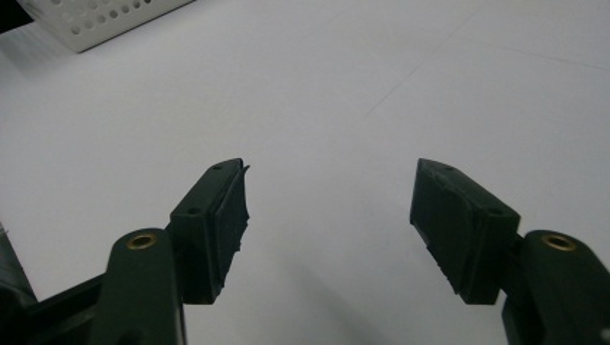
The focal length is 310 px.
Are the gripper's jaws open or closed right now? Open
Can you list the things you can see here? Two dark gripper fingers, a white surface, part of a white perforated basket
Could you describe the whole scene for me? Two dark gripper fingers reach in from the bottom of the view over a pale, mostly bare surface with a few faint lines on it. Part of a white container with round holes shows in the top left corner.
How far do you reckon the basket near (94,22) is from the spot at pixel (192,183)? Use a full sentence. The segment joining the basket near (94,22) and the spot at pixel (192,183) has a length of 283 mm.
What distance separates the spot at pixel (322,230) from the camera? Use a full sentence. Relative to the camera, the spot at pixel (322,230) sits at a depth of 162 mm.
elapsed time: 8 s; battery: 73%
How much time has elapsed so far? So far, 8 seconds have elapsed.
